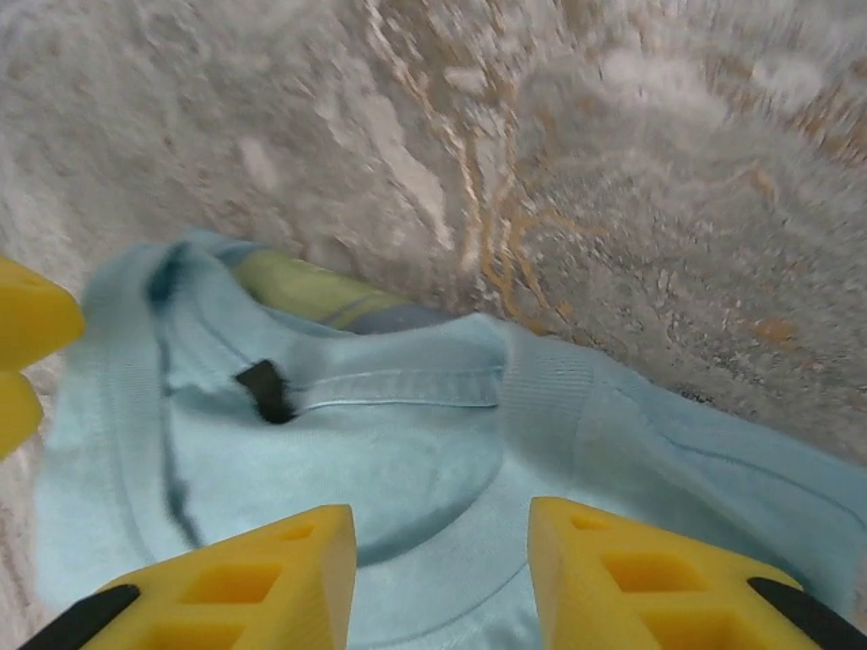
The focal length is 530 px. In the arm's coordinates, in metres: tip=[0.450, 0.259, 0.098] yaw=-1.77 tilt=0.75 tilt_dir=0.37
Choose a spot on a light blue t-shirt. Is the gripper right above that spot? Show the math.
Light blue t-shirt: at (438, 427)
Going straight down, the gripper lands at: (509, 497)
Gap right in the picture ≈ -0.017 m
Gap up in the picture ≈ 0.017 m
Picture right, in the arm's axes = (cos(yaw), sin(yaw)) = (cos(-1.77), sin(-1.77)) = (-0.198, -0.980)
Picture up, in the arm's axes = (-sin(yaw), cos(yaw)) = (0.980, -0.198)
Move = gap right × picture right + gap up × picture up = -0.017 × (-0.198, -0.980) + 0.017 × (0.980, -0.198) = (0.020, 0.013) m
Target = tip + move = (0.450, 0.259) + (0.020, 0.013) = (0.470, 0.272) m
Length of the move = √(0.020² + 0.013²) = 0.024 m
Lined up (within 0.02 m)? 0.024 ≥ 0.02, so no
